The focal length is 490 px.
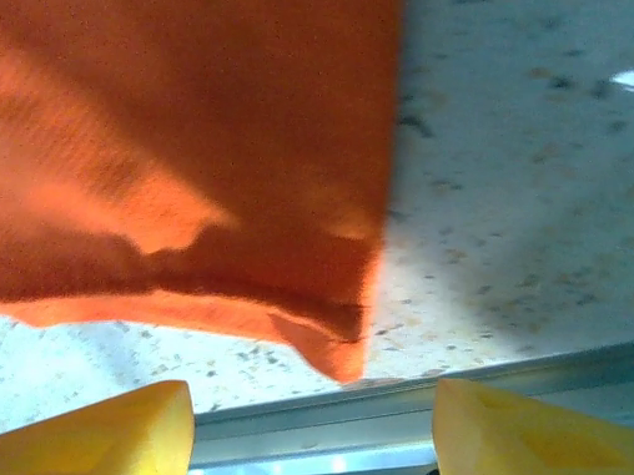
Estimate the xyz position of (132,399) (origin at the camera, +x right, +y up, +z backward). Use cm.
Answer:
(-3.1, -2.7, -8.2)

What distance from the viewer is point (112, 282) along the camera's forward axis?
10.8 centimetres

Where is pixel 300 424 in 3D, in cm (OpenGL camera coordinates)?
(-0.5, -5.1, -13.5)

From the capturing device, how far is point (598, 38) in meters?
0.07

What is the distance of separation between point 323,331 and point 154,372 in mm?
60

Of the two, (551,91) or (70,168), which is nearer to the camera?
(551,91)

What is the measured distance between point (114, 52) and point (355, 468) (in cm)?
12.4

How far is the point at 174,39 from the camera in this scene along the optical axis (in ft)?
0.26

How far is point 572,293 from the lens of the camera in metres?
0.09

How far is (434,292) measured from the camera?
0.10 m

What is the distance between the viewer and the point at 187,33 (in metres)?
0.08

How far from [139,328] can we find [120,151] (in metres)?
0.05

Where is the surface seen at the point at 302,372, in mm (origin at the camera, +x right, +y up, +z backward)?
(-4, -33, -121)

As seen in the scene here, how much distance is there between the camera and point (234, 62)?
7.9 cm

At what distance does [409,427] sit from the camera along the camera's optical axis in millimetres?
126

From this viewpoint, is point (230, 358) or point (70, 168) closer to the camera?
point (70, 168)

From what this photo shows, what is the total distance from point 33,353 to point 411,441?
0.357 feet

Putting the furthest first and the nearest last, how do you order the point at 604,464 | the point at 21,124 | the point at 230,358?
the point at 230,358 > the point at 21,124 > the point at 604,464

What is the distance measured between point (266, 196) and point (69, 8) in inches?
1.79

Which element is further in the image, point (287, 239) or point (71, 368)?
point (71, 368)

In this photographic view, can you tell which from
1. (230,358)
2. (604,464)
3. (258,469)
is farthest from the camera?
(258,469)

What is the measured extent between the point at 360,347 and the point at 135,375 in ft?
0.23

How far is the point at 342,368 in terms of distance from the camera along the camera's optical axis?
3.97 inches
